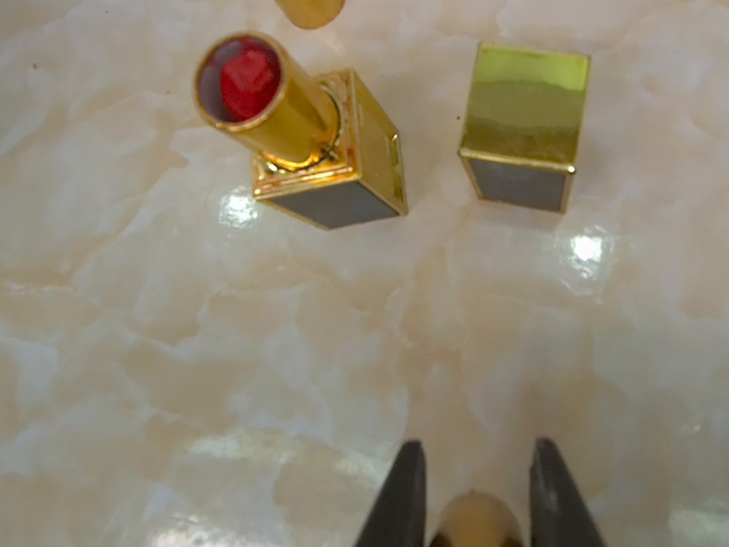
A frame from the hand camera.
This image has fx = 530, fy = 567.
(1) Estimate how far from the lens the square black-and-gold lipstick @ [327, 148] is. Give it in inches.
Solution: The depth is 4.1in.
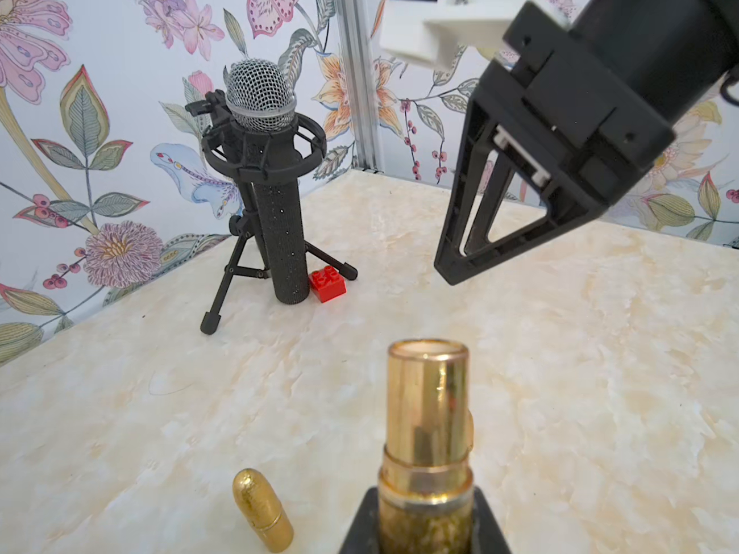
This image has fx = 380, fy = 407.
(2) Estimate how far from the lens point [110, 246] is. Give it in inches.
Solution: The depth is 21.1in.
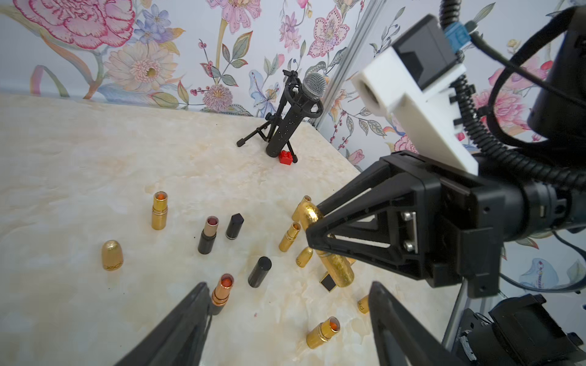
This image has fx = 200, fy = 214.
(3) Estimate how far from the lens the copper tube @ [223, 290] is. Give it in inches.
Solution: The depth is 8.8in.
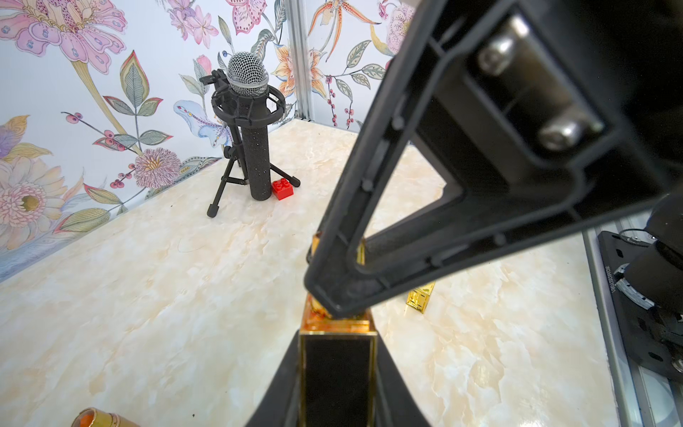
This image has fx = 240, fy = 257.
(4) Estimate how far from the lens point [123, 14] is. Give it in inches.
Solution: The depth is 15.6in.
